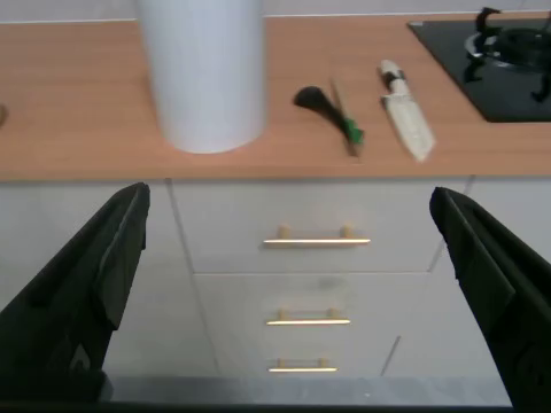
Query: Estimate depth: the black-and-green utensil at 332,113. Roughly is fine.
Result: 500 millimetres.
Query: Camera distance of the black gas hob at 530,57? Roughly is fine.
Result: 627 millimetres.
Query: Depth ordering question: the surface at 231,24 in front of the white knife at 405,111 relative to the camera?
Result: Yes.
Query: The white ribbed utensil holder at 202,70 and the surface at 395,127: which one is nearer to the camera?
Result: The white ribbed utensil holder at 202,70.
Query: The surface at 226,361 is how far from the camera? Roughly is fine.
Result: 864 millimetres.
